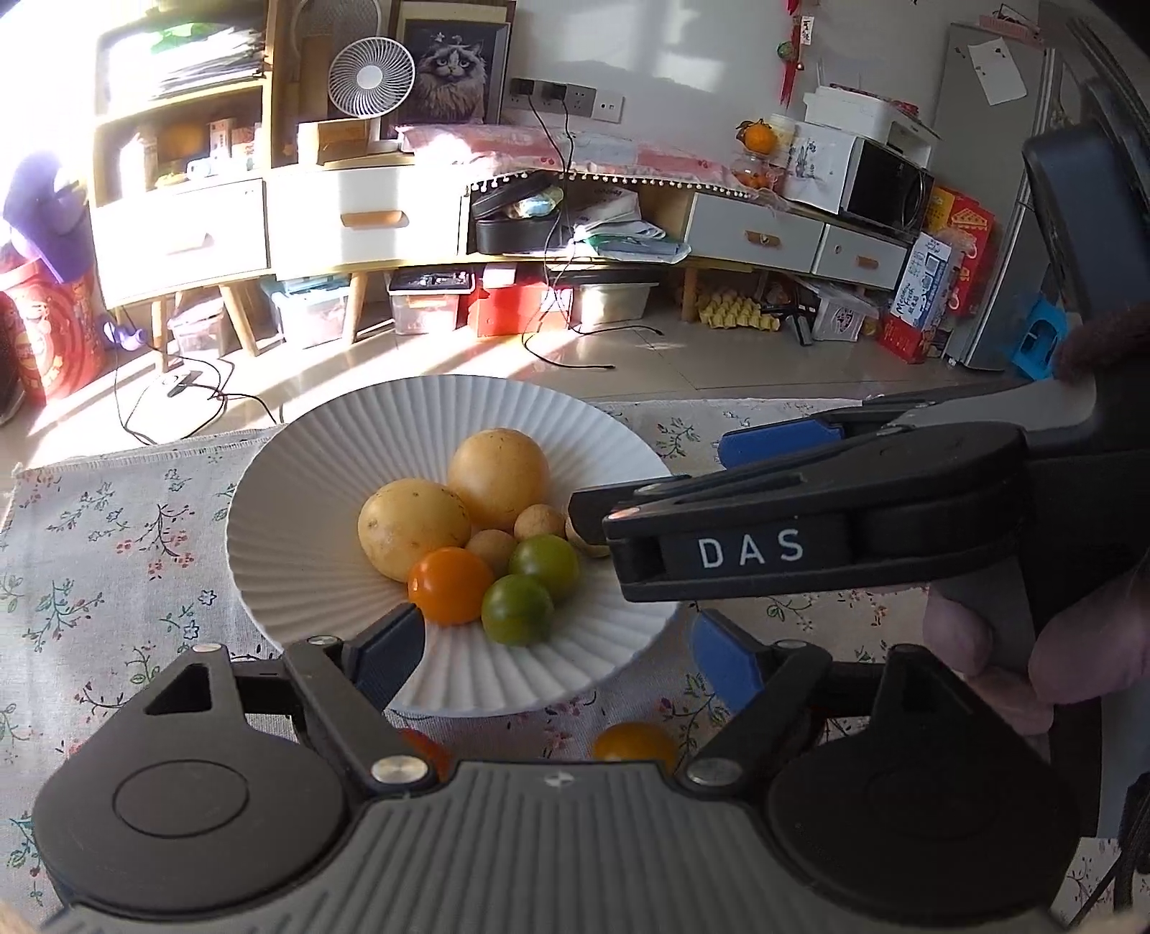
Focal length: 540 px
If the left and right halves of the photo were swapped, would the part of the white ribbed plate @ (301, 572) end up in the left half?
no
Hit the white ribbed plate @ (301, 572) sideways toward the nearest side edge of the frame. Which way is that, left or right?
left
